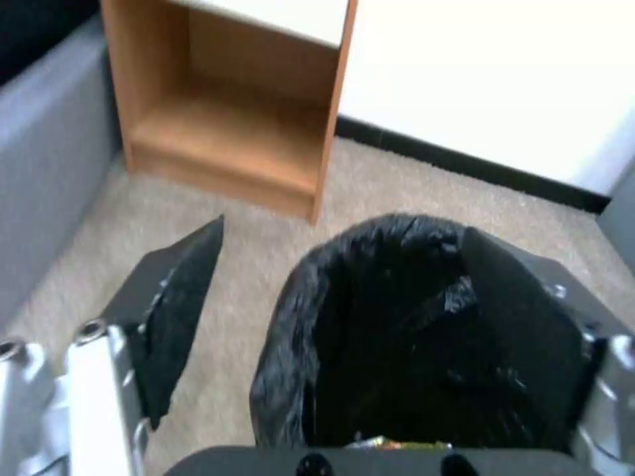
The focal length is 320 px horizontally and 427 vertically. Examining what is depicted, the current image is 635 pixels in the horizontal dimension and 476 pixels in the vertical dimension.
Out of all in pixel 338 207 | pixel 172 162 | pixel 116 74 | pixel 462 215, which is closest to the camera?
pixel 116 74

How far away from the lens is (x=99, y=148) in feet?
1.920

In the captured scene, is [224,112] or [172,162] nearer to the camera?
[172,162]

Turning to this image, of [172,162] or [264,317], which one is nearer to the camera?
[264,317]

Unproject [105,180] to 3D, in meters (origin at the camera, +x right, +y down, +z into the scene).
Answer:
(-0.415, -0.084, 0.628)

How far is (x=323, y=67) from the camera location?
2.641ft

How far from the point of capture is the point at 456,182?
2.985ft

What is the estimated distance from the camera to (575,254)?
32.37 inches

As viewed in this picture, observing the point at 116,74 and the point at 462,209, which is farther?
the point at 462,209

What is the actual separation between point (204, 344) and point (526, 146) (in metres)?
0.906

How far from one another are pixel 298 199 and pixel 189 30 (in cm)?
44.2

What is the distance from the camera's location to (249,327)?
50.4 centimetres

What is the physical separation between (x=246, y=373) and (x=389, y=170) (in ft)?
1.909

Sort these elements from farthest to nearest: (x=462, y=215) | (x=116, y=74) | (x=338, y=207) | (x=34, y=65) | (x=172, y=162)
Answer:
1. (x=462, y=215)
2. (x=338, y=207)
3. (x=172, y=162)
4. (x=116, y=74)
5. (x=34, y=65)

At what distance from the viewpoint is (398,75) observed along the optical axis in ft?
2.748

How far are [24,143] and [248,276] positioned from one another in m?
0.329

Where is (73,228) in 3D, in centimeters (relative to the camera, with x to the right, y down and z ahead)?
(-41.0, -1.1, 53.8)

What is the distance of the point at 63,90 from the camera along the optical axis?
1.567 ft

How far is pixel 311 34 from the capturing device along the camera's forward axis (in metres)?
0.500

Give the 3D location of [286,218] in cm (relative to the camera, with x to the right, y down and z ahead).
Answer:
(-6.7, -3.0, 67.1)

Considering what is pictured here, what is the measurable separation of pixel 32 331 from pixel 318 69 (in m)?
0.675

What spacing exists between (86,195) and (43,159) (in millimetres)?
119

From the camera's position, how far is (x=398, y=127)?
0.907 m
